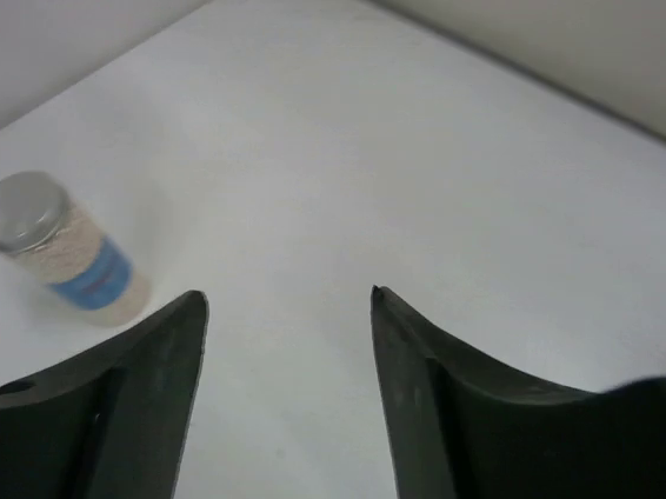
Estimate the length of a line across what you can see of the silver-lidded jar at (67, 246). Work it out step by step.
Physical size ~ 5.4 cm
Opposite edges: (42, 281), (88, 217)
Size in the image = sqrt((88 - 42)**2 + (281 - 217)**2) = 79 px
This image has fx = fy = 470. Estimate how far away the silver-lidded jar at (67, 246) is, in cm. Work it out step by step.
Depth = focal length * physical size / size in the image = 470 * 5.4 / 79 = 32.1 cm
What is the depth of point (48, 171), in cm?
53.4
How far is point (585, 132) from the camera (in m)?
0.454
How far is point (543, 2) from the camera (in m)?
0.465
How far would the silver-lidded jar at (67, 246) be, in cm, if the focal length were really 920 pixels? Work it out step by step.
Depth = focal length * physical size / size in the image = 920 * 5.4 / 79 = 62.9 cm
